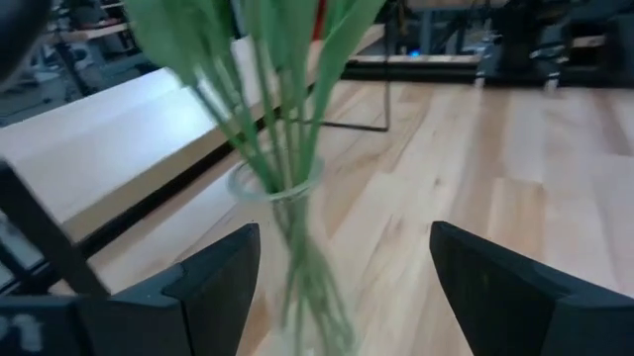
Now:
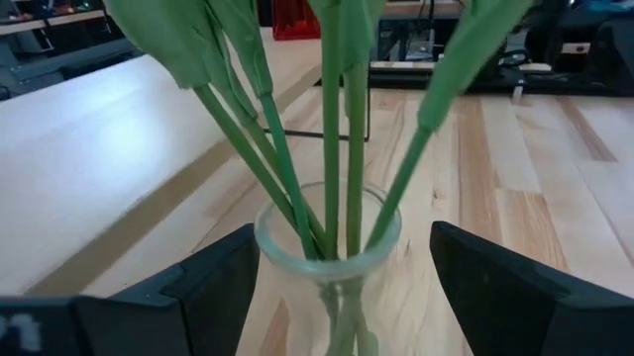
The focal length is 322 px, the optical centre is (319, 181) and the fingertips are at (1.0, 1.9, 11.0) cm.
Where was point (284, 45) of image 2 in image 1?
[311, 45]
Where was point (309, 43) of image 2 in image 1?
[321, 42]
